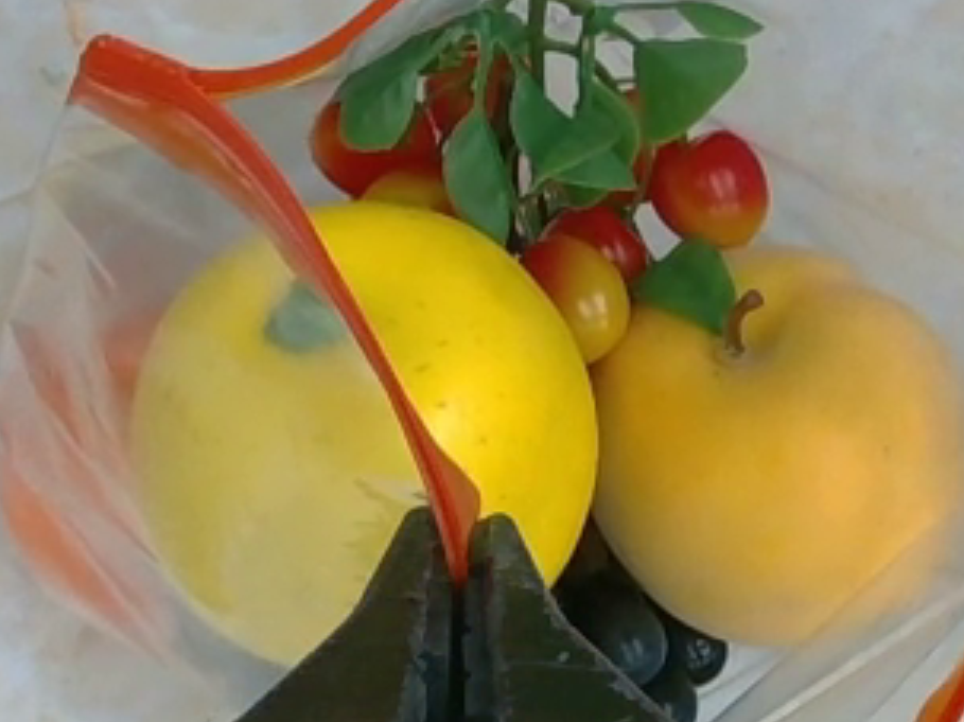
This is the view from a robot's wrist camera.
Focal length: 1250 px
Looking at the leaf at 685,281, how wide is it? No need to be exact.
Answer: A grasp on the leaf at 685,281 requires a jaw opening of about 2 cm.
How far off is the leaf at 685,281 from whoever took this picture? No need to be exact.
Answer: The depth of the leaf at 685,281 is 25 cm.
